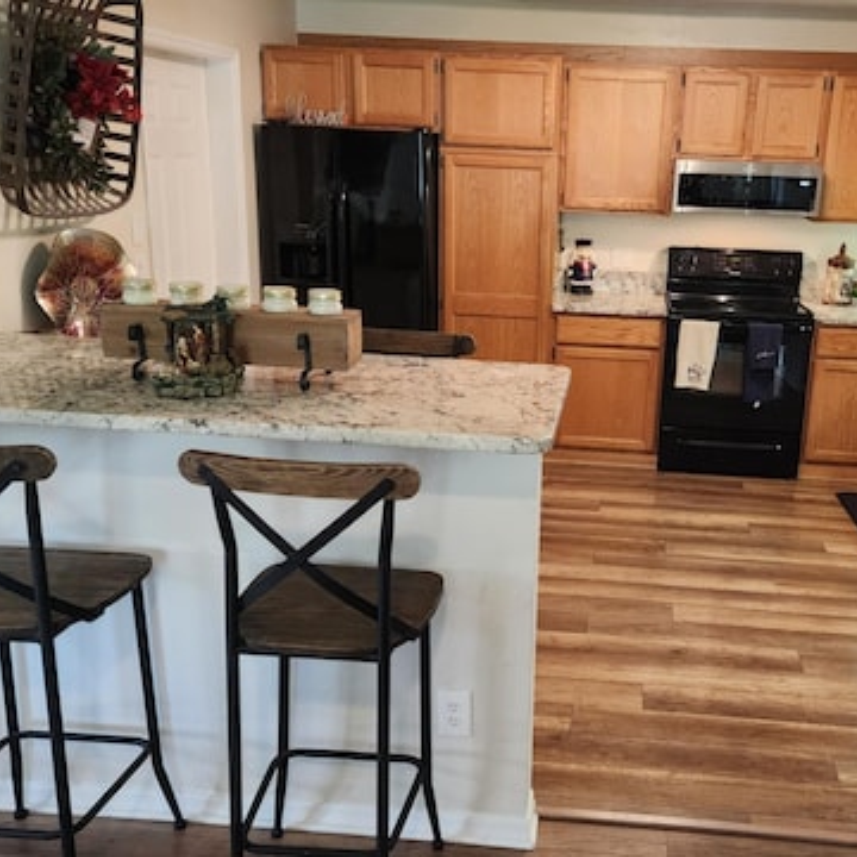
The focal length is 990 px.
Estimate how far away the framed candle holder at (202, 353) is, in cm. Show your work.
Opposite edges: (216, 296), (216, 397)
Actual size ≈ 22.1 cm
Size in pixels = 397 - 296 = 101 px
Depth = focal length · actual size / size in pixels = 990 · 22.1 / 101 = 216.6 cm
